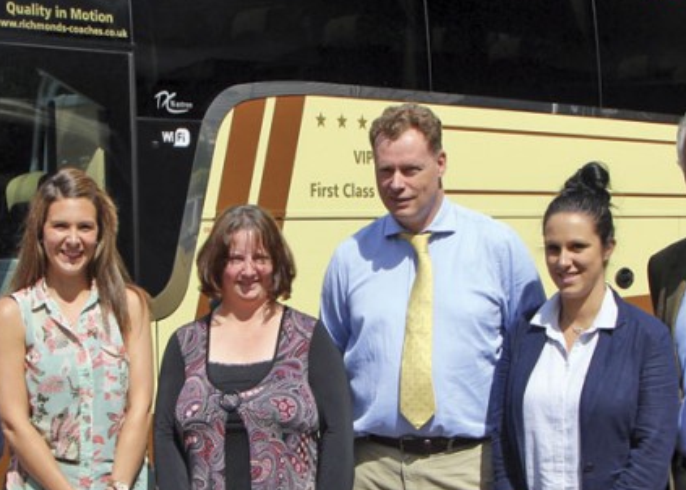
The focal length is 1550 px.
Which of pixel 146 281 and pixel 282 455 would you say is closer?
pixel 282 455

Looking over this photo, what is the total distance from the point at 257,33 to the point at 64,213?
14.5ft

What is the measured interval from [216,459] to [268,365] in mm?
295

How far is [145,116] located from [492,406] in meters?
4.12

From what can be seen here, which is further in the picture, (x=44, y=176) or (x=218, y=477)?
(x=44, y=176)

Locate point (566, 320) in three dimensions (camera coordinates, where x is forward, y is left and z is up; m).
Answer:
(4.11, -0.59, -0.20)

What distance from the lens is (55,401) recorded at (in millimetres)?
4278

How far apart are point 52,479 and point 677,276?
180 cm

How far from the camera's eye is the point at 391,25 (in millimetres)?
9479

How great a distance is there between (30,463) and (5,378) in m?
0.24

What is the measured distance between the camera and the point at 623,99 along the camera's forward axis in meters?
11.5

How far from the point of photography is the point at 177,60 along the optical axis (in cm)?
815

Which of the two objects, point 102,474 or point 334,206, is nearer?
point 102,474

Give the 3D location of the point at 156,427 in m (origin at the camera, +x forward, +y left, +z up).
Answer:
(4.31, 0.52, -0.51)

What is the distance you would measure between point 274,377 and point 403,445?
44 cm

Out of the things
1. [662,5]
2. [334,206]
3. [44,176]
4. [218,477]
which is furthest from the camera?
[662,5]

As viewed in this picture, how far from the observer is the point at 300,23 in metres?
8.89

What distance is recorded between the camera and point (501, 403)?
4.18 meters

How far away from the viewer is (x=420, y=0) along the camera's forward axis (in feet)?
31.9

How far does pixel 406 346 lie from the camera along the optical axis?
4.42 m

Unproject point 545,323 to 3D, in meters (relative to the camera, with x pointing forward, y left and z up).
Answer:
(4.12, -0.54, -0.21)

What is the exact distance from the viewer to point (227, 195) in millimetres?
8241

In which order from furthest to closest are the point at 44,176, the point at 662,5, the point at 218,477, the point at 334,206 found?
the point at 662,5, the point at 334,206, the point at 44,176, the point at 218,477
